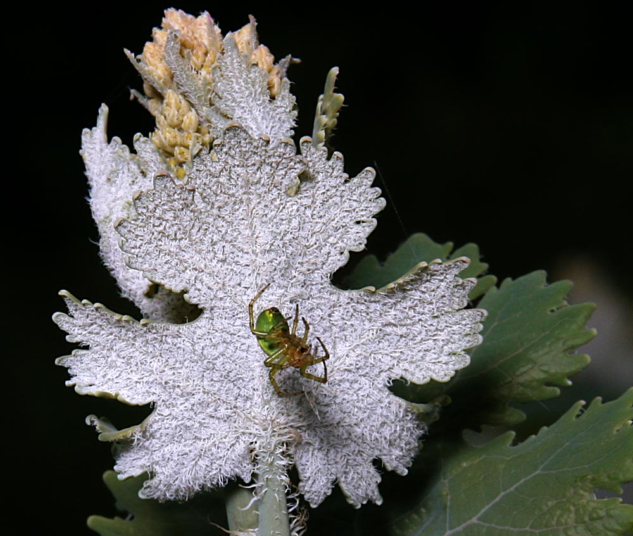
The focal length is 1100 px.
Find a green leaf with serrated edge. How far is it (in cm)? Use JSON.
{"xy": [514, 354], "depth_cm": 14.0}
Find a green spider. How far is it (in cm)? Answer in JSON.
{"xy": [285, 343], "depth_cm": 11.5}
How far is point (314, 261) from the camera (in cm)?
11.7
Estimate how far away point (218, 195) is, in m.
0.113
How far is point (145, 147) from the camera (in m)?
0.121
